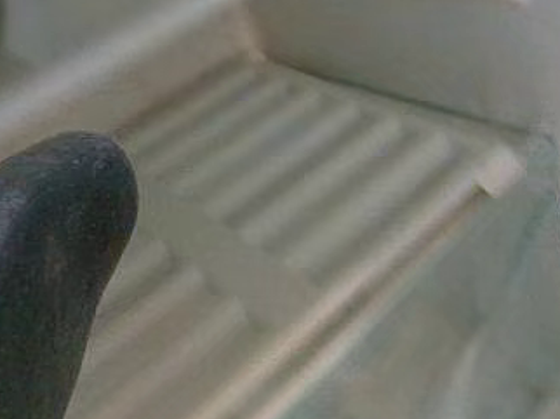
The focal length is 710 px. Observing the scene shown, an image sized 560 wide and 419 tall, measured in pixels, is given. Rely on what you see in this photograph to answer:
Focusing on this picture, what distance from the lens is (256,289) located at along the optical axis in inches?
13.33

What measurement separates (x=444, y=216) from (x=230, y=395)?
0.140 m

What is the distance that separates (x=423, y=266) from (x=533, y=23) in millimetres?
140

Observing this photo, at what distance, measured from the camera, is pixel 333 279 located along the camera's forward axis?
0.332m

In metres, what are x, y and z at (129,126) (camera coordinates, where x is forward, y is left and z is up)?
(0.506, 0.107, 0.060)

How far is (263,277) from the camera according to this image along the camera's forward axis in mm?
343

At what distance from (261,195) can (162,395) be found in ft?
0.410

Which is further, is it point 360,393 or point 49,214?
point 360,393

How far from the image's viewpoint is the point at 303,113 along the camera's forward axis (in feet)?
1.460

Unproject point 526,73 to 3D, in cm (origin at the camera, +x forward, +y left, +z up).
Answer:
(38.6, -13.7, 7.6)

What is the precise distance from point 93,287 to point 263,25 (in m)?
0.467

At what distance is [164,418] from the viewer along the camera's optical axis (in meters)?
0.300

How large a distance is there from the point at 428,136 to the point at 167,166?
161 millimetres

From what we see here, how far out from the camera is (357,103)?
17.11 inches

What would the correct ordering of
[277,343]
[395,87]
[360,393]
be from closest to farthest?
[277,343]
[360,393]
[395,87]

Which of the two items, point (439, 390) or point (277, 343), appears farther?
point (439, 390)

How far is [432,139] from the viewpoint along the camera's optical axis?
0.388m

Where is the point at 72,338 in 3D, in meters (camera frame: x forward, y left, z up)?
(0.088, 0.025, -0.015)

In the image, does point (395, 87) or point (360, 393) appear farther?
point (395, 87)

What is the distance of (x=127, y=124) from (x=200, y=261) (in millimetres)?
181

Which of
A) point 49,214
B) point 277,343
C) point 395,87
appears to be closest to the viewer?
point 49,214

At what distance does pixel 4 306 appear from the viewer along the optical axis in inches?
2.59

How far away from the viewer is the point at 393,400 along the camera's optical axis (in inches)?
15.68
